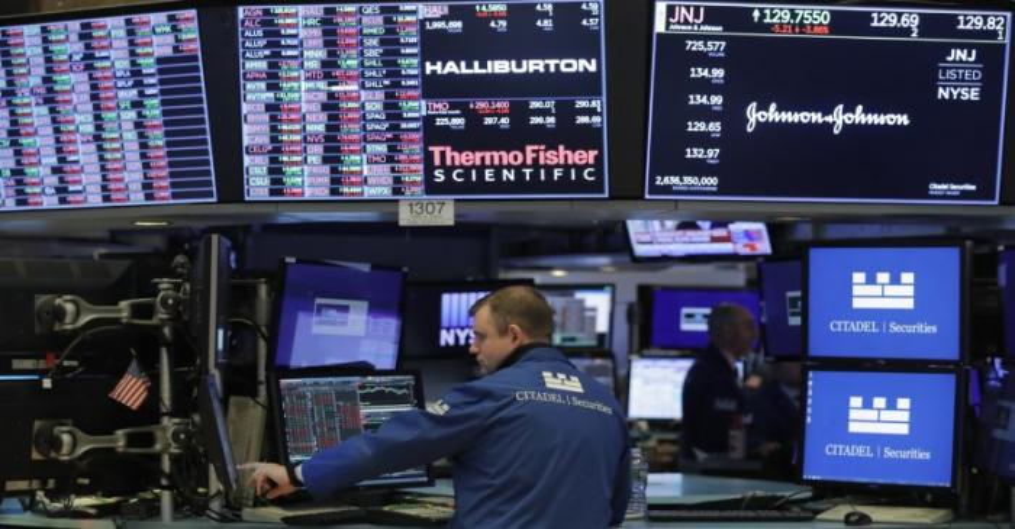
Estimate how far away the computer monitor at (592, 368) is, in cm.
959.4
